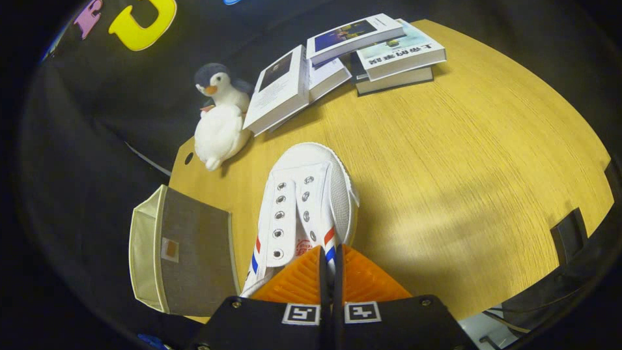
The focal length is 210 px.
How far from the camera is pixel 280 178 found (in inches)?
7.31

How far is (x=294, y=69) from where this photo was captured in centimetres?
44.5

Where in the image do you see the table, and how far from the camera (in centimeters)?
(462,182), 24.2 centimeters

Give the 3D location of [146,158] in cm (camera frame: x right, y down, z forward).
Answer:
(-93.7, -8.7, 94.6)

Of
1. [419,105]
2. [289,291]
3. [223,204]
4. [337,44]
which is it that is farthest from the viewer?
[223,204]

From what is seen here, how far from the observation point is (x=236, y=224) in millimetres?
430

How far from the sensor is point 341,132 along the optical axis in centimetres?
39.6

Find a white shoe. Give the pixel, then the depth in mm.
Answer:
[305, 208], 157 mm

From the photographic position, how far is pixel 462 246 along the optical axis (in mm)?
207

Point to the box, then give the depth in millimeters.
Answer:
[182, 250], 283 millimeters

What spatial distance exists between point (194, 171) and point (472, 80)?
0.815 m

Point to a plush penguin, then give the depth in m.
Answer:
[221,116], 0.482 m

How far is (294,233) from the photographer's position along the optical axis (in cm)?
14.7

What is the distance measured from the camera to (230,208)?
0.461 m

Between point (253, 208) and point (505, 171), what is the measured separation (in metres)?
0.450

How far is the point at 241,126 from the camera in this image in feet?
1.607

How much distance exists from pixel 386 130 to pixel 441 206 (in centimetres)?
17.6

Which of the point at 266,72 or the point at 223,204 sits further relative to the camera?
the point at 266,72

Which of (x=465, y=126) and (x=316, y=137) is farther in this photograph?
(x=316, y=137)

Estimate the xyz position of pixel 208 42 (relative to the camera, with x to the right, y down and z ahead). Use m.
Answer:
(-0.379, -0.518, 0.545)

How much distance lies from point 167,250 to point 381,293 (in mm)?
317
